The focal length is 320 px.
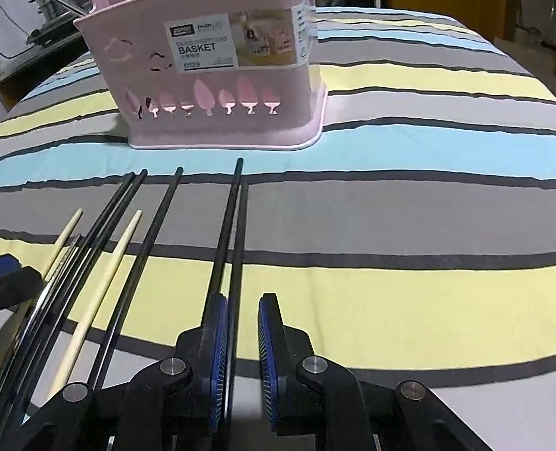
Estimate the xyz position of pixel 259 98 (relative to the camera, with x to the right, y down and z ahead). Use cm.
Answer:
(-0.9, -7.3, 17.3)

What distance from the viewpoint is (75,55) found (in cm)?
105.1

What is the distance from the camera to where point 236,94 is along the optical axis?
0.173 metres

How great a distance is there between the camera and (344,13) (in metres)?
0.404

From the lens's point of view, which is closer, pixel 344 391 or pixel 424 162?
pixel 344 391

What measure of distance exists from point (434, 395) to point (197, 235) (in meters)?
0.129

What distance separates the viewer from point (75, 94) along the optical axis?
316 millimetres

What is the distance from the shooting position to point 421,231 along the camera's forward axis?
0.467 ft

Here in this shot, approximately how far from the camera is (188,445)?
9.6cm

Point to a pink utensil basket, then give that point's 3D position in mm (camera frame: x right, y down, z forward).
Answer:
(211, 52), at (-34, -94, 152)

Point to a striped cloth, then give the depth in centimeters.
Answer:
[422, 239], 14.0 centimeters

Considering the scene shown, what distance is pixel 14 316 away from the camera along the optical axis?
0.136 m

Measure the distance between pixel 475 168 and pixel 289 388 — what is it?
0.528ft

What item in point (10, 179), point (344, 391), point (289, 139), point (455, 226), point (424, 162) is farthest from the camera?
point (10, 179)

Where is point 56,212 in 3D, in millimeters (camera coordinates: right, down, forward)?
(-155, -9, 185)

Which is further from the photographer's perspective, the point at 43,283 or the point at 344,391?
the point at 43,283

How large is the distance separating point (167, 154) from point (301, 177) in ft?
0.310

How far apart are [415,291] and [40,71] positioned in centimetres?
162.7

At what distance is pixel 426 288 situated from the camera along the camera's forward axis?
0.413 ft
